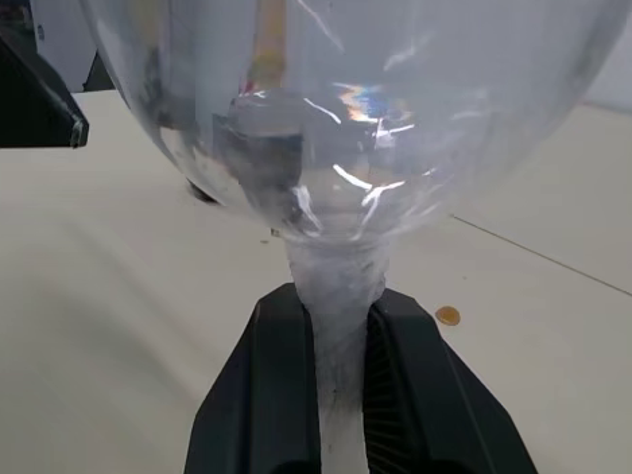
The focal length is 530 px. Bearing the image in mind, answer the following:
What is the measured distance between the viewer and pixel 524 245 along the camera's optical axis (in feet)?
1.045

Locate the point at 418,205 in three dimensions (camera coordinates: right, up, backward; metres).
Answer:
(0.014, 0.004, -0.076)

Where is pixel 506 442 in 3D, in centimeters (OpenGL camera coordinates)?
(2.3, -2.5, -6.5)

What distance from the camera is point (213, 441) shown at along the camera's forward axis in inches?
2.39

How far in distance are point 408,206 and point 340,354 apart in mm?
26

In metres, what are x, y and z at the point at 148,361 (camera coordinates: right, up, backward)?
(-0.064, -0.048, -0.199)

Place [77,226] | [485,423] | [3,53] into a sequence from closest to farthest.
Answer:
1. [485,423]
2. [3,53]
3. [77,226]

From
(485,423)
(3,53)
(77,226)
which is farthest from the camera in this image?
(77,226)

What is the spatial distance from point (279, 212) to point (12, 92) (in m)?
0.077

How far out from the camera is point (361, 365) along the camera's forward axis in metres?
0.085

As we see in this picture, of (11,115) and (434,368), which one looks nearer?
(434,368)

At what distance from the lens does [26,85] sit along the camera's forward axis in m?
0.109

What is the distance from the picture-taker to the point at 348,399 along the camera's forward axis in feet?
0.284

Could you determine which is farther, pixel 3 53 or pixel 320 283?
pixel 3 53

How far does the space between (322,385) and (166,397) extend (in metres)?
0.117

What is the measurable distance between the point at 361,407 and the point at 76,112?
0.275 feet

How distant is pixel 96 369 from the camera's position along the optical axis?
0.193 meters

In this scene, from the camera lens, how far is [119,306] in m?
0.231

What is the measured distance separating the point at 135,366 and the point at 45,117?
115 millimetres

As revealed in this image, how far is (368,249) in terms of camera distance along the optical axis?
7.7cm

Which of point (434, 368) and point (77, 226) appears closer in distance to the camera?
point (434, 368)

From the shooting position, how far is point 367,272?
0.079 m
